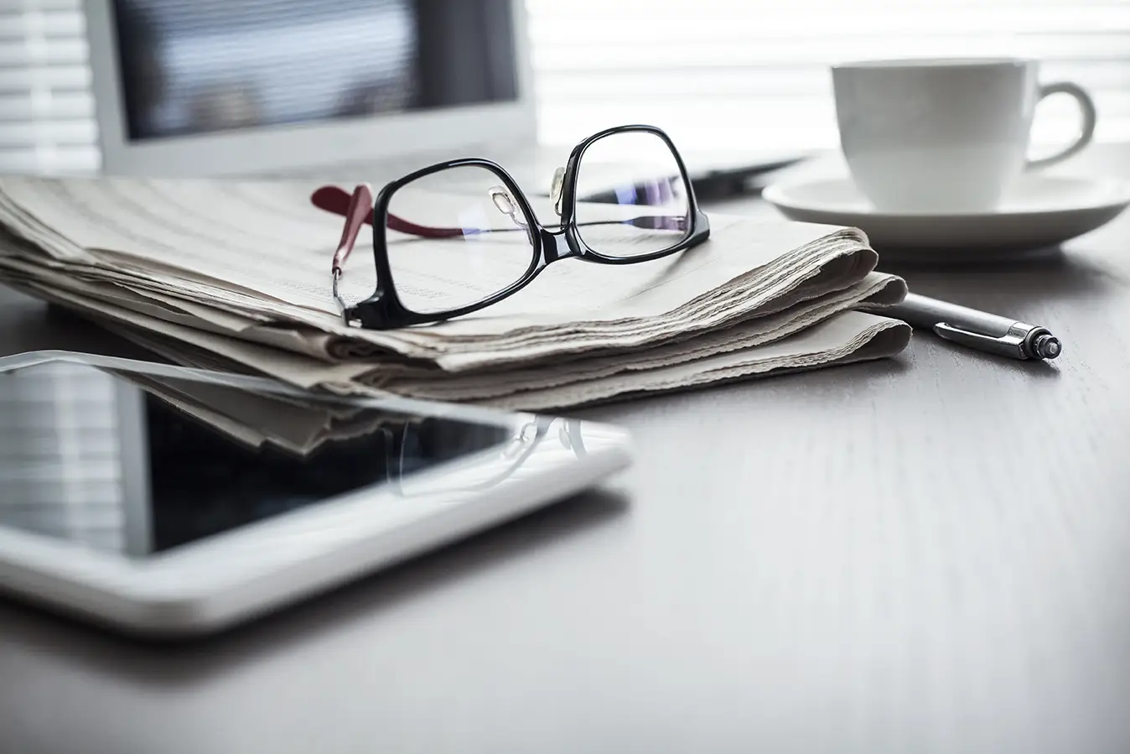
From the camera, how far is the black eyeglasses in centimeters? Round it. Don't use digits.
sixty-eight centimetres
Is the pen clip farther from the camera than the surface at (1100,550), or is it the other way around?
the pen clip
What is the depth value of the silver pen in centimeters? Round it. Don't use digits.
sixty-five centimetres
Find the real distance, not the image one, between the silver pen seen at (977,329) and the black eyeglass frame seen at (541,237). Report lengths in centimeters. Round it. Don't use digits.
sixteen centimetres
Of the black eyeglass frame and the white coffee cup, is the latter farther from the camera?
yes
Quick one: the surface at (222,311) or the eyeglass lens seen at (455,239), which is farther out from the camera?
the eyeglass lens seen at (455,239)
